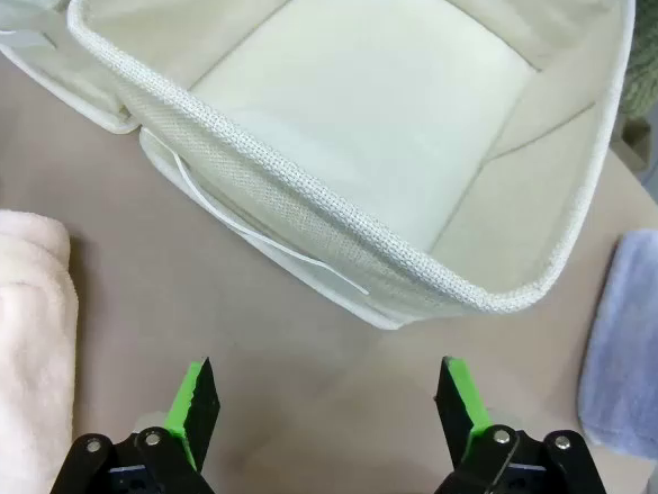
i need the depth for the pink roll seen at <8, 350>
roughly 15.0 centimeters
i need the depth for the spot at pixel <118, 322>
roughly 23.1 centimeters
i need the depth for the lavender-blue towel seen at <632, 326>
roughly 24.0 centimeters
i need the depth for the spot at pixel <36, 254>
roughly 17.2 centimeters
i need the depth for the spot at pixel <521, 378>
roughly 26.4 centimeters
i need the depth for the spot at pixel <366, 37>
roughly 29.4 centimeters
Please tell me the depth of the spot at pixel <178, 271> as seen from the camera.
roughly 24.4 centimeters
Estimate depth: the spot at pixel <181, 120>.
roughly 12.9 centimeters
